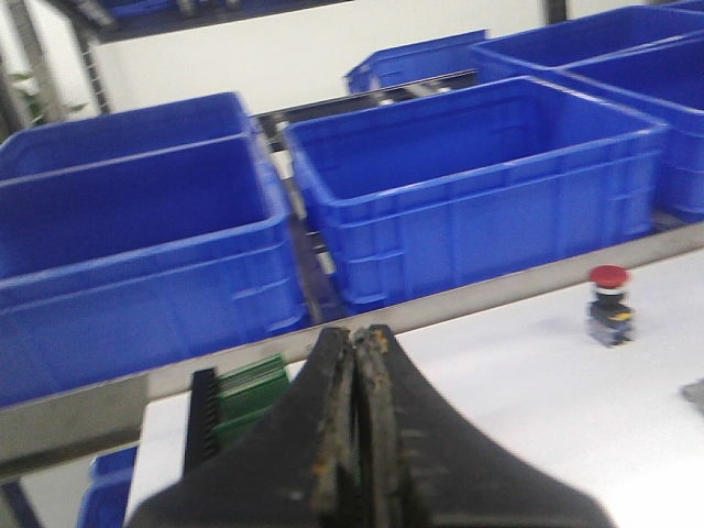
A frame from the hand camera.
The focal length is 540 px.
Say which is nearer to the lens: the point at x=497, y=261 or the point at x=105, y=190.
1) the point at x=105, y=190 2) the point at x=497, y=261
2
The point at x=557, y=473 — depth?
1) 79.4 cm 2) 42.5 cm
2
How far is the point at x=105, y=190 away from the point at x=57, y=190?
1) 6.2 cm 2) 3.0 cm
1
